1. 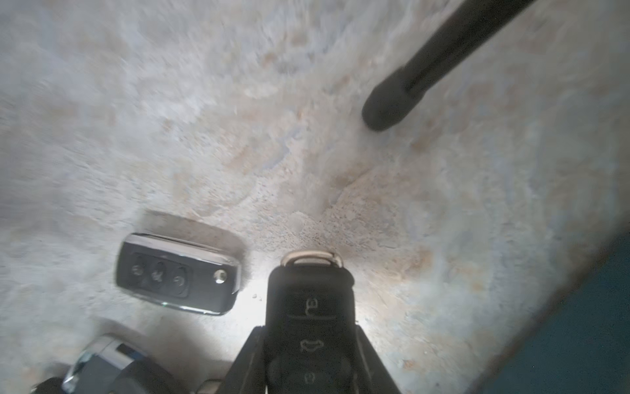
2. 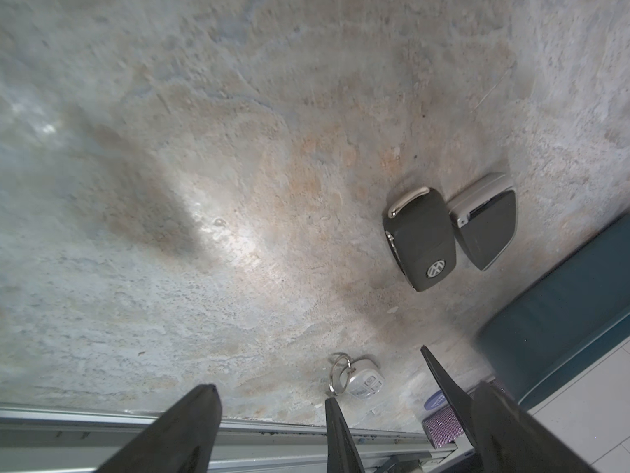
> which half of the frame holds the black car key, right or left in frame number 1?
Left.
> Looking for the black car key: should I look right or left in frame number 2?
Right.
